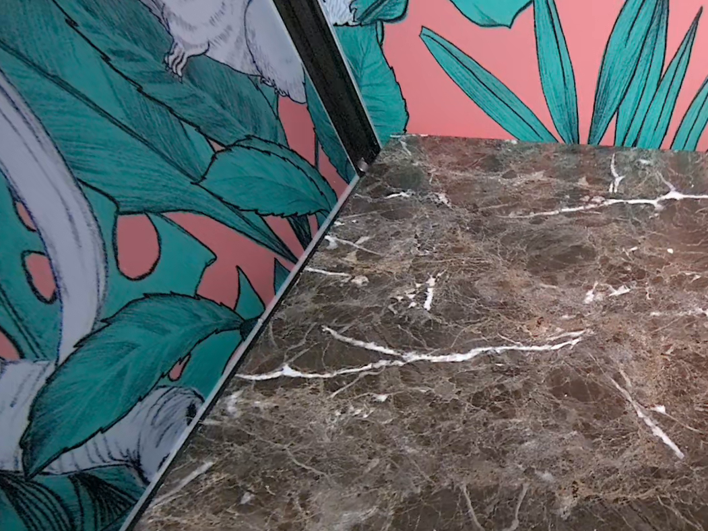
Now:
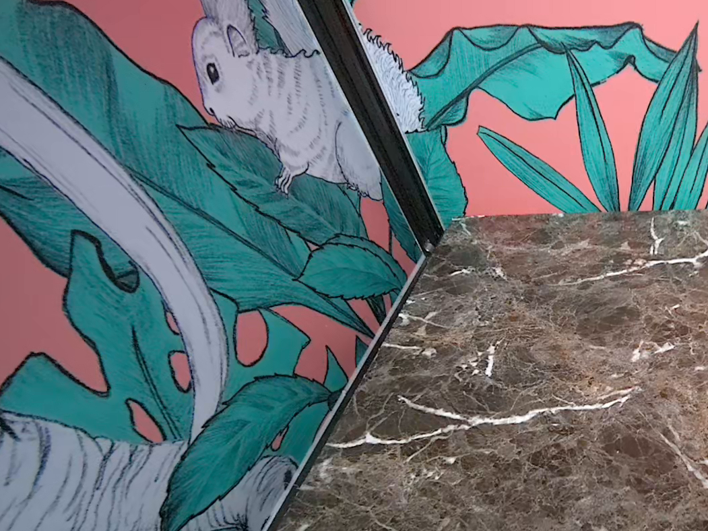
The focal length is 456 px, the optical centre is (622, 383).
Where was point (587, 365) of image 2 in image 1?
[537, 304]
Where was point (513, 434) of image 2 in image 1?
[453, 373]
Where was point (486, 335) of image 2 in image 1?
[426, 266]
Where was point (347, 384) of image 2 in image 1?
[264, 312]
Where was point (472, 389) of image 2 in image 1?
[408, 323]
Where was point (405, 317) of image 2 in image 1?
[333, 240]
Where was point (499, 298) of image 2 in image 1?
[442, 227]
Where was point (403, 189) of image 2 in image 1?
[332, 94]
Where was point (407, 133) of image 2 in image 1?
[336, 26]
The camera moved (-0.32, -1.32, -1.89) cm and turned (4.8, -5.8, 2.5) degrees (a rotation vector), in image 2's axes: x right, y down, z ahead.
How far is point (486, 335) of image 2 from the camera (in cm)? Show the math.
In image 1: (426, 266)
Lens distortion: small, but non-square pixels can throw off triangulation
Estimated depth ≈ 48.7 cm
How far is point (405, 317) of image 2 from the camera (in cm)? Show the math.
In image 1: (333, 240)
Lens distortion: small, but non-square pixels can throw off triangulation
Estimated depth ≈ 51.7 cm
